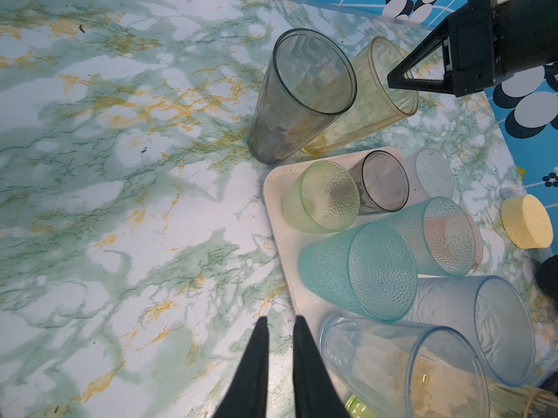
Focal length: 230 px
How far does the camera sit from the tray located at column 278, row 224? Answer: 303 mm
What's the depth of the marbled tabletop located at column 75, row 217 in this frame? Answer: 232 mm
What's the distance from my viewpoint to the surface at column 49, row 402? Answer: 205 mm
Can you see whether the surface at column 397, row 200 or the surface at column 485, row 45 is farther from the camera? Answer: the surface at column 397, row 200
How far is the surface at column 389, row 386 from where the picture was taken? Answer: 180 mm
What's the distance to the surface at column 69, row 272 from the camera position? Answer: 223 mm
